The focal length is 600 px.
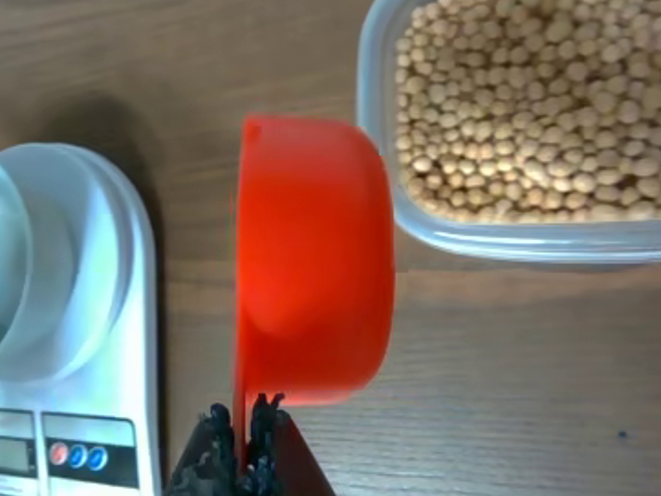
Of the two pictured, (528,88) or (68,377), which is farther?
(68,377)

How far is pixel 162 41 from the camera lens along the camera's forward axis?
348 mm

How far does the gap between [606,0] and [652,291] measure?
0.380 ft

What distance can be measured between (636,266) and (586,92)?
3.23 inches

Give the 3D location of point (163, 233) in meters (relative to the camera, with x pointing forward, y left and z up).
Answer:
(0.335, 0.097, 0.009)

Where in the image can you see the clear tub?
(599, 242)

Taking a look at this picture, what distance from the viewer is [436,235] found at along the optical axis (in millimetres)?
222

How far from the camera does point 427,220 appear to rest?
0.736ft

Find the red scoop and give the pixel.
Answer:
[315, 260]

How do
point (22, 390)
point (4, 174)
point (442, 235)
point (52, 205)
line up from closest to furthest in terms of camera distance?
point (442, 235) < point (4, 174) < point (52, 205) < point (22, 390)

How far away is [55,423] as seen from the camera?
32.2cm

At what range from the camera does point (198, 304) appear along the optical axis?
12.79 inches

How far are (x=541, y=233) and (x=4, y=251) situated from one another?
0.918 ft

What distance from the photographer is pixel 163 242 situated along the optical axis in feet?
1.099

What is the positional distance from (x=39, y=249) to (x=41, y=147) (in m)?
0.085

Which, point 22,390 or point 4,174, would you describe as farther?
point 22,390

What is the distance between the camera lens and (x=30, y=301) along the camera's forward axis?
263 millimetres

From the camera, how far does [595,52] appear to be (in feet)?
0.749

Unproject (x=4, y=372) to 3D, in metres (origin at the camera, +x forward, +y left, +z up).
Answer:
(0.314, 0.186, -0.072)
